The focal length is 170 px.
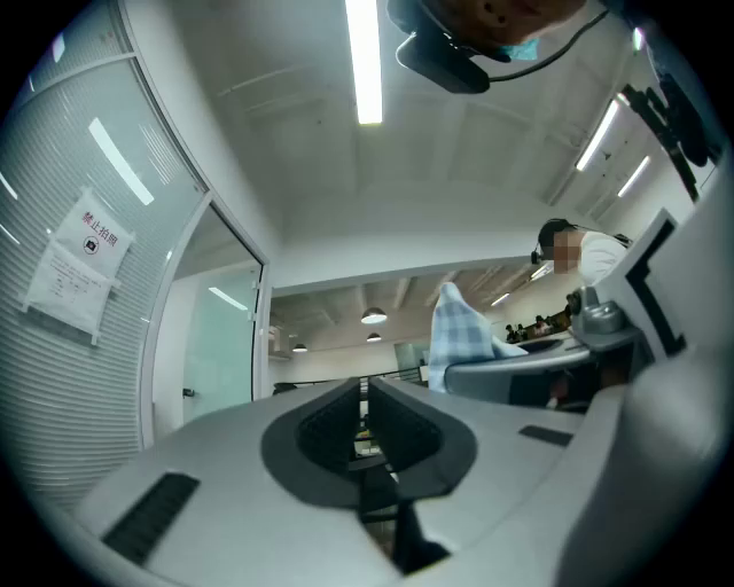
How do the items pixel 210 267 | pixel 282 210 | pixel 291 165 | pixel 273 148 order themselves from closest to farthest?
pixel 210 267
pixel 273 148
pixel 291 165
pixel 282 210

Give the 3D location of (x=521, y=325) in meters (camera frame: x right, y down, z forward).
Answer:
(5.699, 1.174, 5.071)

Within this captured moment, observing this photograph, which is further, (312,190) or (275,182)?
(312,190)

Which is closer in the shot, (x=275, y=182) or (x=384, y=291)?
(x=275, y=182)

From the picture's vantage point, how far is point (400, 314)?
6.520 m

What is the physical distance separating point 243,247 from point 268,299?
556 mm

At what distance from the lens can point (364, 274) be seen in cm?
175.0

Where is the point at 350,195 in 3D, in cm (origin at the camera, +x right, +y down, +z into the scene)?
(-23.4, -139.1, 224.7)

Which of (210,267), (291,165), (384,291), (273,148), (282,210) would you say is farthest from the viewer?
(384,291)

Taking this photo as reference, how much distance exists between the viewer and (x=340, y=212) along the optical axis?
214.1 centimetres

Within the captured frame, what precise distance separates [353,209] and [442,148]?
4.872ft

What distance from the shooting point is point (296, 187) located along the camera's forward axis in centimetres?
205.6

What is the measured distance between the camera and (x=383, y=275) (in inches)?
71.10

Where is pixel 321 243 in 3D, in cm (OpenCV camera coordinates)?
(-53.2, -58.7, 195.2)

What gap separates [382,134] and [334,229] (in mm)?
1319

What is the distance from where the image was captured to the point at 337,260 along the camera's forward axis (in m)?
1.838

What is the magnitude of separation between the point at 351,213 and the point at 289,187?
95.8cm

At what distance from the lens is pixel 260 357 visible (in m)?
1.296

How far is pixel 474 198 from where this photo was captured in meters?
2.184

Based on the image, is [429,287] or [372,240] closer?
[372,240]

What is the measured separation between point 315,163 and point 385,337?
566.6 centimetres

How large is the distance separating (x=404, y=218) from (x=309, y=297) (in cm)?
345.7

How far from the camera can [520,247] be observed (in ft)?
5.999
